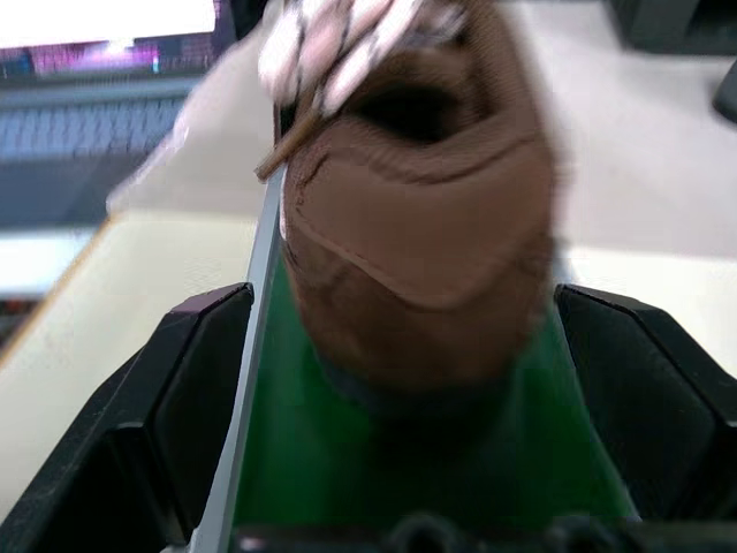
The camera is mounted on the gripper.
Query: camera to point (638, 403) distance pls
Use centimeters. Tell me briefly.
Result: Point (638, 403) lies at roughly 7.4 centimeters from the camera.
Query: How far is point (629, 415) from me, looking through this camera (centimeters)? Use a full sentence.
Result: From where the picture was taken, point (629, 415) is about 7.7 centimeters away.
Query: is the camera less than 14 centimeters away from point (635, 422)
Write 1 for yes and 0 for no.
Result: 1
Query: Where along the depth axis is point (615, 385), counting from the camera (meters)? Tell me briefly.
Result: The camera is separated from point (615, 385) by 0.081 meters.
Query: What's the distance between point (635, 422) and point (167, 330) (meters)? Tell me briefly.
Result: The distance of point (635, 422) from point (167, 330) is about 0.079 meters.
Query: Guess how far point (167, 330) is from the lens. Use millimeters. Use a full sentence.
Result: The estimated depth of point (167, 330) from the camera is 74 millimeters.
